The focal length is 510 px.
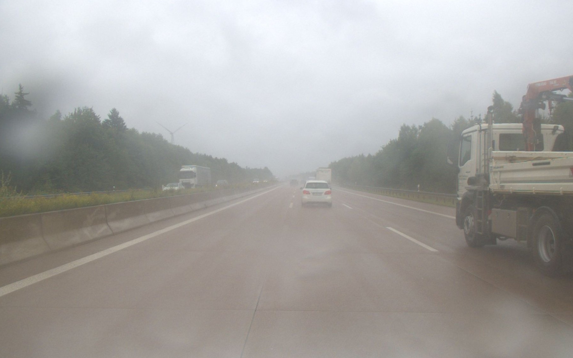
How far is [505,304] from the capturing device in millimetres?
6384

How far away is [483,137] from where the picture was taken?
37.2ft

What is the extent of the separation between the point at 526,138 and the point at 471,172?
1.34 m

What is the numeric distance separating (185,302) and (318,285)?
199 centimetres

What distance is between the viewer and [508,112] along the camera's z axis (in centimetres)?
1106

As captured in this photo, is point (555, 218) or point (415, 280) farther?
point (555, 218)

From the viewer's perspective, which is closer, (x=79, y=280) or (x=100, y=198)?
(x=79, y=280)

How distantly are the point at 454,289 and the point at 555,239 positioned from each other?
8.33 feet

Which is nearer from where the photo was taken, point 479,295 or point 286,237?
point 479,295

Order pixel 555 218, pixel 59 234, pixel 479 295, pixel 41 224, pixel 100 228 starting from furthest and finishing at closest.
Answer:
pixel 100 228, pixel 59 234, pixel 41 224, pixel 555 218, pixel 479 295

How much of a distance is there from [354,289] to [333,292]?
37 centimetres

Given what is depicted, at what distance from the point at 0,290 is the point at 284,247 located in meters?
6.17

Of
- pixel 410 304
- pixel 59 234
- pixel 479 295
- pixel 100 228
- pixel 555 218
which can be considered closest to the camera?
pixel 410 304

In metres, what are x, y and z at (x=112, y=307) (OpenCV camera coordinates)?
(-2.07, 1.46, 6.11)

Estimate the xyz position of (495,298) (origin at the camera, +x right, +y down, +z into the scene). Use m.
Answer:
(2.78, 1.51, 6.73)

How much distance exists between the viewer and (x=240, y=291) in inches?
275

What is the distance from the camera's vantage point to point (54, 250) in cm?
1050

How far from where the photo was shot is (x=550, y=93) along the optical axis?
1043 cm

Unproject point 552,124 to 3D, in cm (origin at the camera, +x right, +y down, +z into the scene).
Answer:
(479, -95, 914)

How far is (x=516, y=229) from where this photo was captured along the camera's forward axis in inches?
392

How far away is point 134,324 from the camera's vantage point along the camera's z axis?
5.55 meters

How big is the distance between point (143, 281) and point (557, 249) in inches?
256

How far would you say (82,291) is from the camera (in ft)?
23.3
